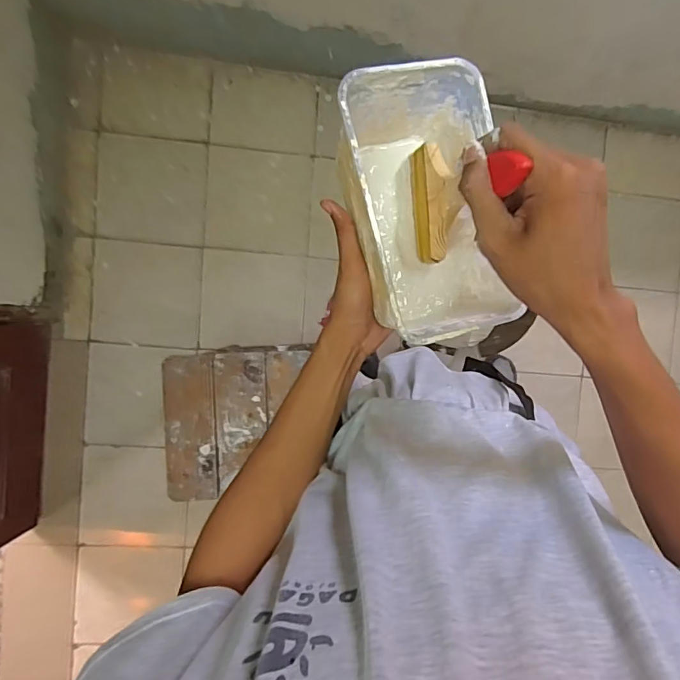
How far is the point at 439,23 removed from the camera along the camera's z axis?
1.17m

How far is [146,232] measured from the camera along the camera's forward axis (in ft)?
5.29

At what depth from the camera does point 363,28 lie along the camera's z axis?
1.27m

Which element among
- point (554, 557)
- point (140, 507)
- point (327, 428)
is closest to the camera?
point (554, 557)

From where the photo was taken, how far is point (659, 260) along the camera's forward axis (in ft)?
4.76

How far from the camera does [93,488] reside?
1677 millimetres

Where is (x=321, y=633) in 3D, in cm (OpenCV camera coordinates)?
(-0.6, 13.9, 23.7)

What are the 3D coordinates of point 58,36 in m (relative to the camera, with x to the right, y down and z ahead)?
(-0.739, -0.834, 1.534)

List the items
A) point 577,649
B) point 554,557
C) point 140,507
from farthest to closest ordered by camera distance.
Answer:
1. point 140,507
2. point 554,557
3. point 577,649

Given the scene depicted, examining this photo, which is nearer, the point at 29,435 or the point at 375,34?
the point at 375,34

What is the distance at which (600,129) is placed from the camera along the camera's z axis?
4.720 feet

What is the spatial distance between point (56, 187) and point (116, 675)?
1562mm

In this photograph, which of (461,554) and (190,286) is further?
(190,286)

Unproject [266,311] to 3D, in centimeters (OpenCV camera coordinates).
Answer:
(-20.2, -8.8, 158.0)

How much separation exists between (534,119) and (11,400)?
1674 mm

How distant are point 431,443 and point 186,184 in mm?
1401

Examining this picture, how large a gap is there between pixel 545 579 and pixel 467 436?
0.566 ft

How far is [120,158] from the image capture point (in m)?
1.59

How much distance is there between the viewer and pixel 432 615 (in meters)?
0.23

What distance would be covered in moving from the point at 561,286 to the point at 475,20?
3.661ft

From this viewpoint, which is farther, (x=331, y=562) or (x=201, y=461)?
(x=201, y=461)

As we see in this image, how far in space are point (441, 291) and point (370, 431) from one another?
0.16m

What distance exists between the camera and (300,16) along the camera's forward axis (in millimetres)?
1272
